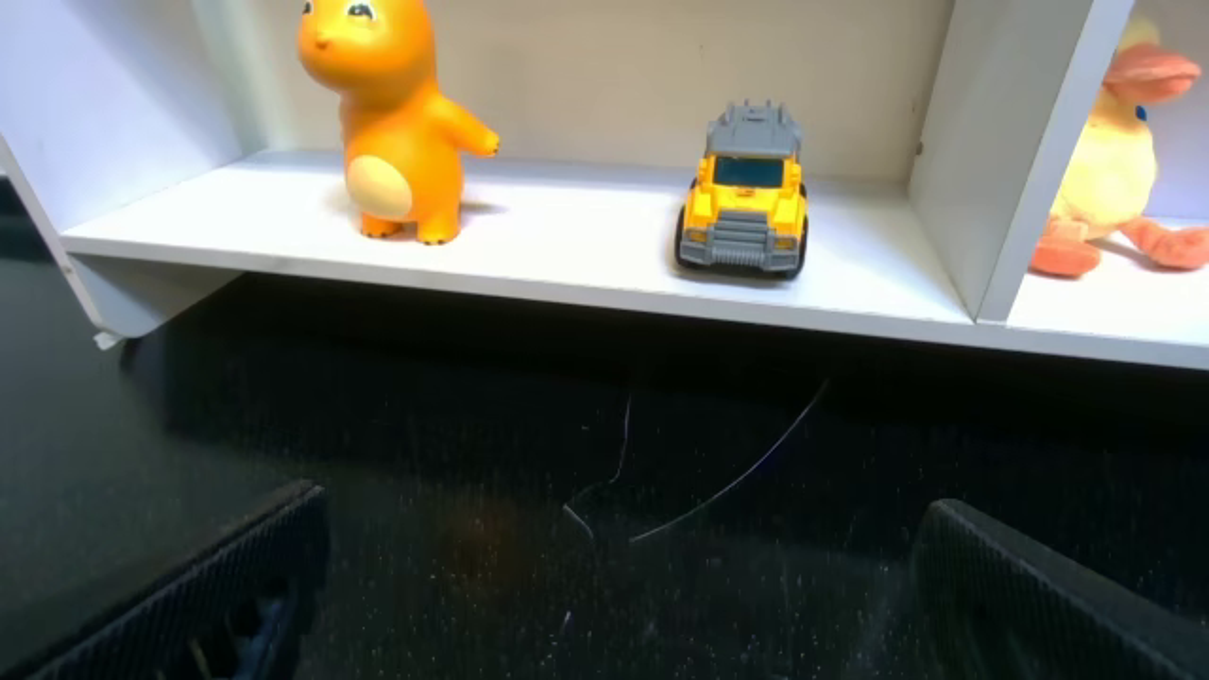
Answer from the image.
Give three numbers, x, y, z, in inches: the position of the yellow plush duck relative to the camera, with axes x right, y down, z forward.
Answer: (10.0, -3.1, 11.7)
quick one: x, y, z of the truck from the camera in inches? axes x right, y down, z forward.
Answer: (2.8, -2.2, 11.0)
